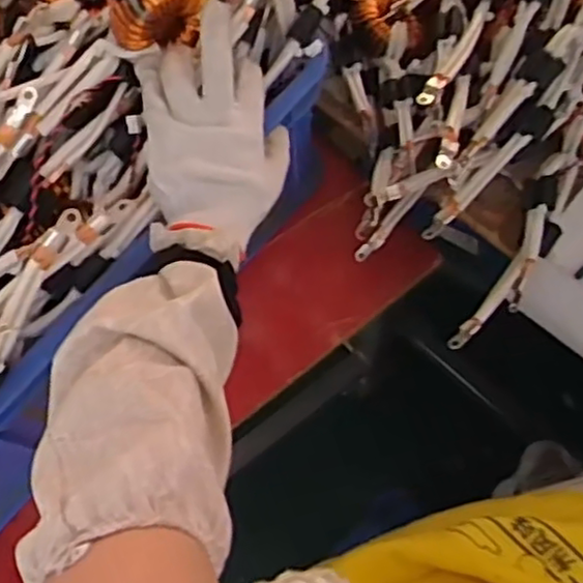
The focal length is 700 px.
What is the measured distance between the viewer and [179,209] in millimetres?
511

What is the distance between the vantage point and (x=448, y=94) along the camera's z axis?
2.052 ft

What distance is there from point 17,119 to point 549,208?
45.6 cm

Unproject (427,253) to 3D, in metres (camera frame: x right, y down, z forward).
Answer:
(0.140, -0.039, 0.725)

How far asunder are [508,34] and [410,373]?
2.998 feet

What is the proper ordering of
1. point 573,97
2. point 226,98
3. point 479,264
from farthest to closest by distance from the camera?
point 479,264 → point 573,97 → point 226,98

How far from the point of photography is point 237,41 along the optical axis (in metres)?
0.571

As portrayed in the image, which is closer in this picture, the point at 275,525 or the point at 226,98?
the point at 226,98

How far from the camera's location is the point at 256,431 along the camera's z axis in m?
1.241

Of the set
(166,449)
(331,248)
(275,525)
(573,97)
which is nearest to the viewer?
(166,449)

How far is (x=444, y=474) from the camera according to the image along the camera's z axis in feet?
5.039

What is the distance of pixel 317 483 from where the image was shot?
187.3 centimetres

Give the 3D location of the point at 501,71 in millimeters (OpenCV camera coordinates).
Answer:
(184, -192, 613)

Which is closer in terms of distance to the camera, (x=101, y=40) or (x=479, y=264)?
(x=101, y=40)

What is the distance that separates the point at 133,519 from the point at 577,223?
50.8cm

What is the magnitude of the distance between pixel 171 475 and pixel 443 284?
104.7 centimetres

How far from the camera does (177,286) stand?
1.398 feet

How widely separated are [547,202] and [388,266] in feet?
0.545

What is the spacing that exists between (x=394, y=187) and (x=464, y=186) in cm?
6.3

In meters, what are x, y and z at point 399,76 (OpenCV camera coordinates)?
(0.104, -0.208, 0.679)

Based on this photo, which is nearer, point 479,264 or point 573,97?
point 573,97

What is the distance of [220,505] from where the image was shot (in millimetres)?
322

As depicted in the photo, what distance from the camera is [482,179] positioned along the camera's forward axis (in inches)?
24.43
